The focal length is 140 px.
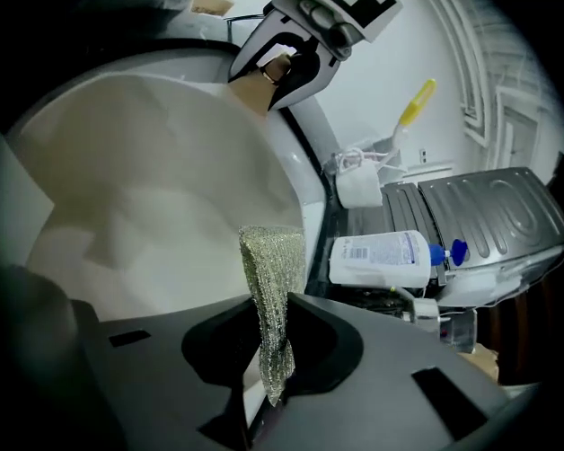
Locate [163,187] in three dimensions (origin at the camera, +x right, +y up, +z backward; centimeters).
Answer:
(-13.5, 4.3, -12.2)

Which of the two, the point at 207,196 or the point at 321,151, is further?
the point at 321,151

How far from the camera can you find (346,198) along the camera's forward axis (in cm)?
27.9

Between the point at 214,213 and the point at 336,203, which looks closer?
the point at 214,213

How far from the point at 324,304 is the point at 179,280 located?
0.155 meters

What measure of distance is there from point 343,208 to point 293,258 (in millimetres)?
248

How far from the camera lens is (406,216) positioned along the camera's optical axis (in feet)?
1.530

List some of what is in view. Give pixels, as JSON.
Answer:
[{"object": "flat silvery mesh scrubber", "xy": [268, 281]}]

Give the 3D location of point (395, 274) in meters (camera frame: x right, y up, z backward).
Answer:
(0.147, -0.063, -0.141)

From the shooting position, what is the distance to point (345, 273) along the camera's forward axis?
184mm

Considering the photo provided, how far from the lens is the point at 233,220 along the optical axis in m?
0.182

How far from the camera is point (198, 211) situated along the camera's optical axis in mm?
153

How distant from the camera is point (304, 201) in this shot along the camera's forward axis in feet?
0.941

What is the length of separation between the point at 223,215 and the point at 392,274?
23.8 centimetres

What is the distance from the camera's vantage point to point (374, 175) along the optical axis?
8.95 inches

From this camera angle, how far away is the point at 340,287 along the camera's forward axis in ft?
0.676

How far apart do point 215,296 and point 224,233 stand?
3.37 inches
